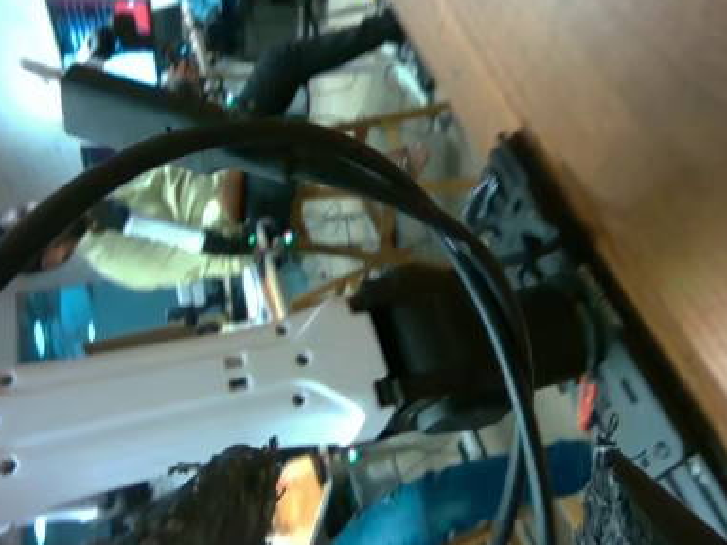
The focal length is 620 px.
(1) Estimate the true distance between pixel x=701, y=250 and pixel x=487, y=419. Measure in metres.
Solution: 0.146 metres
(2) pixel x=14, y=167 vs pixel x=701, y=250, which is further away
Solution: pixel x=14, y=167
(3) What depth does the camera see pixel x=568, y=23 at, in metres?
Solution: 0.376 metres
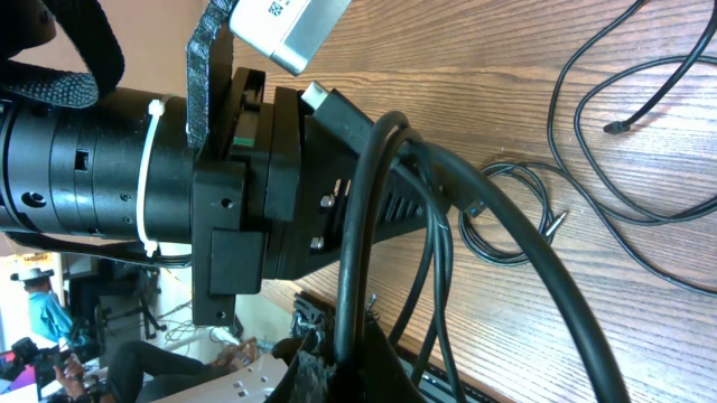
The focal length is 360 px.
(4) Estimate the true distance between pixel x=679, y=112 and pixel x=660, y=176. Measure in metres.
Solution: 0.052 metres
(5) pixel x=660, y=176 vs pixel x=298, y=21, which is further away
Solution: pixel x=660, y=176
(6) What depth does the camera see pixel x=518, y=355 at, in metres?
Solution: 0.396 metres
